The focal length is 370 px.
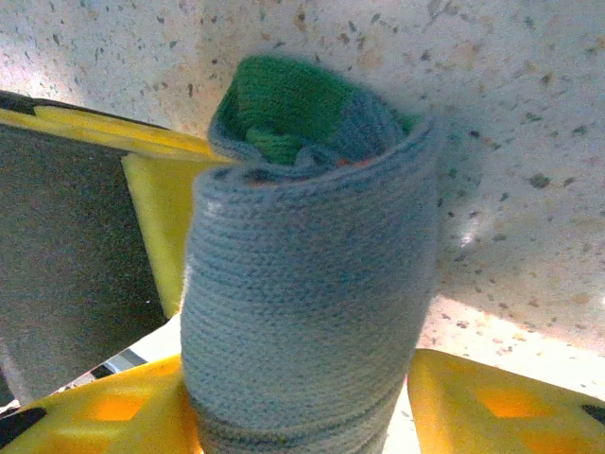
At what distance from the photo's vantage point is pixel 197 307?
65mm

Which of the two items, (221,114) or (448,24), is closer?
(448,24)

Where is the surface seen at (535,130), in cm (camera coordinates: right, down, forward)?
(4.9, -2.1, 7.7)

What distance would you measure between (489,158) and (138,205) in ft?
0.25

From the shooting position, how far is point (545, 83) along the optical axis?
7.3 cm

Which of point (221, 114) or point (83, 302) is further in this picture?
point (221, 114)

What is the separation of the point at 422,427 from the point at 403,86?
79 millimetres

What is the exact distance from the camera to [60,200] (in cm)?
6.6

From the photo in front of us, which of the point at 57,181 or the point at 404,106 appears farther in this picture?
the point at 404,106

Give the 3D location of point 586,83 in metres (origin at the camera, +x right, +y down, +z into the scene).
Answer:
(0.054, -0.028, 0.070)

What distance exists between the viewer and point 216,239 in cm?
6.1

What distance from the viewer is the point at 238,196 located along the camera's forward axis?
0.06 m

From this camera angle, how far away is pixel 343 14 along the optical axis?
87 mm

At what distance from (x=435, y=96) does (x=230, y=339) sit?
0.07m

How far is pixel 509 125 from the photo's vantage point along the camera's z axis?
0.259 feet

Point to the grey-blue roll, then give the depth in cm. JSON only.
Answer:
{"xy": [312, 274], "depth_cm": 6.2}

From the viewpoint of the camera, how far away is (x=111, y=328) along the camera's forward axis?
77mm

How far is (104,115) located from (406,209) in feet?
0.32
